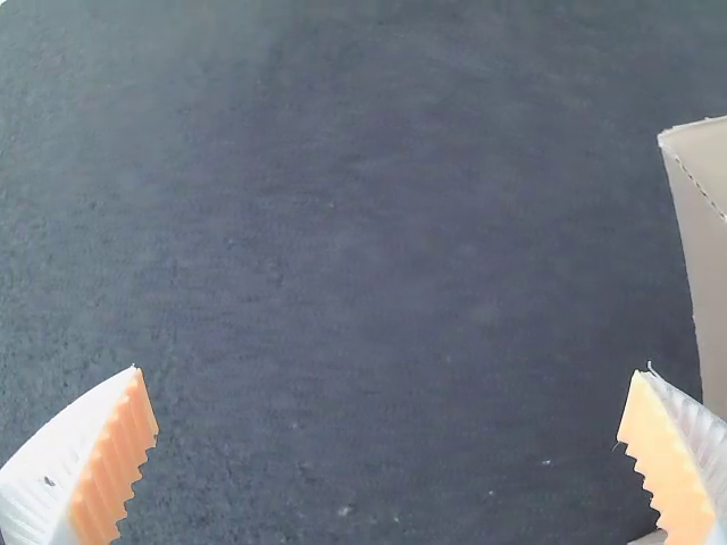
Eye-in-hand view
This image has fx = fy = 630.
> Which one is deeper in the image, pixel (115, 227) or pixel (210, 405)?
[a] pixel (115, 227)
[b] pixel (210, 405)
[a] pixel (115, 227)
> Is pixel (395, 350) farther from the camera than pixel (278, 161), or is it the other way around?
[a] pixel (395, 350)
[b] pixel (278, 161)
[b] pixel (278, 161)
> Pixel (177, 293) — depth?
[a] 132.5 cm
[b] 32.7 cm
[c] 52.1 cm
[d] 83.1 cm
[b] 32.7 cm
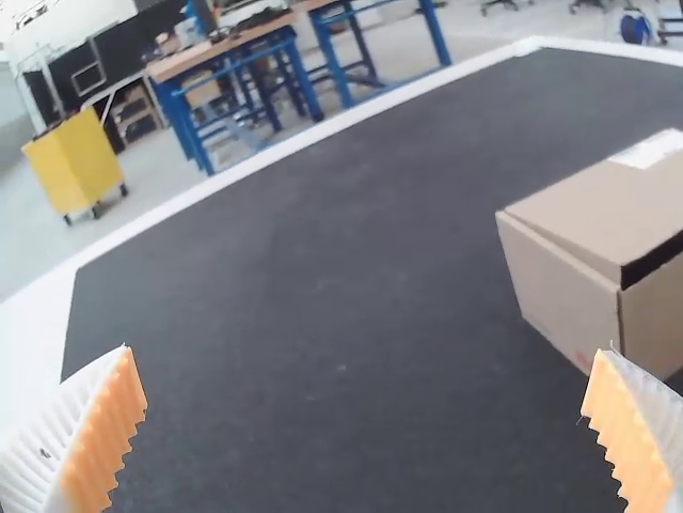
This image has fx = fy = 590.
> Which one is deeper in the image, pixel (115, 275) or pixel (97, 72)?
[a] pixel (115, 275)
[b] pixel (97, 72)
[b] pixel (97, 72)
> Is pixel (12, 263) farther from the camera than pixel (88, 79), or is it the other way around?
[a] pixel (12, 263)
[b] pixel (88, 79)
[b] pixel (88, 79)
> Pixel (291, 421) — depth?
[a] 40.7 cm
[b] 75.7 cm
[a] 40.7 cm
